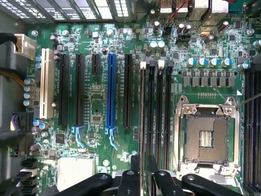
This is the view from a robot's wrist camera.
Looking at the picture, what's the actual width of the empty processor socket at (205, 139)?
0.048 m

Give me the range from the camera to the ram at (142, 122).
0.197 m

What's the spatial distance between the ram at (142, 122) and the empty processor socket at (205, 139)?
0.079 m

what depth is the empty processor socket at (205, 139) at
0.194 m

